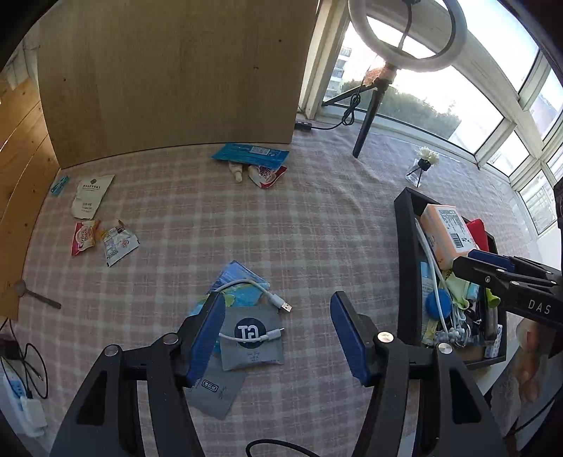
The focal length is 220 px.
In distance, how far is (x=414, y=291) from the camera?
256 millimetres

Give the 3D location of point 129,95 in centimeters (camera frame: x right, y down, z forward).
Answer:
(-25.6, -24.8, 24.6)

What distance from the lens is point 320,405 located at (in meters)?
0.21

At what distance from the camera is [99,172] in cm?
30.5

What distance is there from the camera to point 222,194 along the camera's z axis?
1.064 feet

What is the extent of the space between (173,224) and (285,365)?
24.2cm

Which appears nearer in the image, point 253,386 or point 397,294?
point 253,386

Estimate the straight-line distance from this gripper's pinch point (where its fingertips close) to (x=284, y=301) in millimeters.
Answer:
137

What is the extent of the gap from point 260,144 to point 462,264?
410mm

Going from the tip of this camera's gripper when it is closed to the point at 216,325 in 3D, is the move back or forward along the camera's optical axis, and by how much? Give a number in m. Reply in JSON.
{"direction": "back", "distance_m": 0.031}

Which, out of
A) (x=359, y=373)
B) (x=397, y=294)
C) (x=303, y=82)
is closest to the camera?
(x=359, y=373)

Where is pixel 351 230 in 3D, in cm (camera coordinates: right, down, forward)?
(11.7, -1.3, 33.4)

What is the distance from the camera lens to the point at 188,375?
60 mm

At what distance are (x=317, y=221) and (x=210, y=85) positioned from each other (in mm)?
295

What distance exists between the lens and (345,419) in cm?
20.2

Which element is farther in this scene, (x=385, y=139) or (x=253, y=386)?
(x=385, y=139)

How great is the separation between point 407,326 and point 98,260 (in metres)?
0.45

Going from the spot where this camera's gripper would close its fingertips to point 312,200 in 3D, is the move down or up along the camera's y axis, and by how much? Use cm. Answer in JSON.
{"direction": "up", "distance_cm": 9.7}

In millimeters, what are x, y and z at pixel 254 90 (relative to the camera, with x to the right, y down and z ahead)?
(-41, -264, 320)

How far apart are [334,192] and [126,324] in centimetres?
38.0

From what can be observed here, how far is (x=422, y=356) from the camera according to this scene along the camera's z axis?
0.06 metres

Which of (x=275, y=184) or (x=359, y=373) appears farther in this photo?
(x=275, y=184)

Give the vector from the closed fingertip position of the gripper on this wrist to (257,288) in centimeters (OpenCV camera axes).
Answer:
(-2.6, 2.7, 13.2)

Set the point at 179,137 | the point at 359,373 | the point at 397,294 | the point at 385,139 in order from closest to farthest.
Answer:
the point at 359,373 → the point at 397,294 → the point at 179,137 → the point at 385,139

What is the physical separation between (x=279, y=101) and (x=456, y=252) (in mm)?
400

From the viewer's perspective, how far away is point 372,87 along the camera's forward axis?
0.33 metres

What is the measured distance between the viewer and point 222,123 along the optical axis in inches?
13.98
